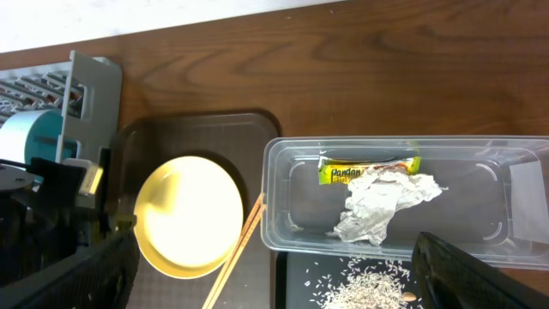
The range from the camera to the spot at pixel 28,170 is 13 in.
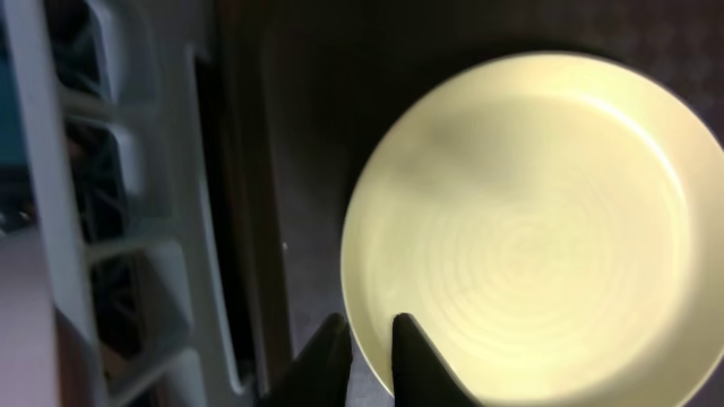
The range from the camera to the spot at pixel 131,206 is 5 in.
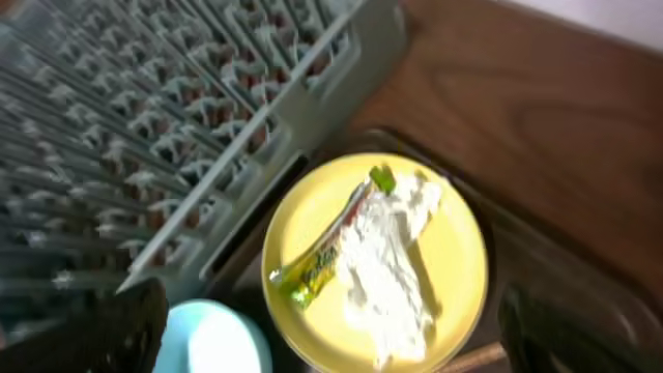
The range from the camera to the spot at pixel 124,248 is 14 in.
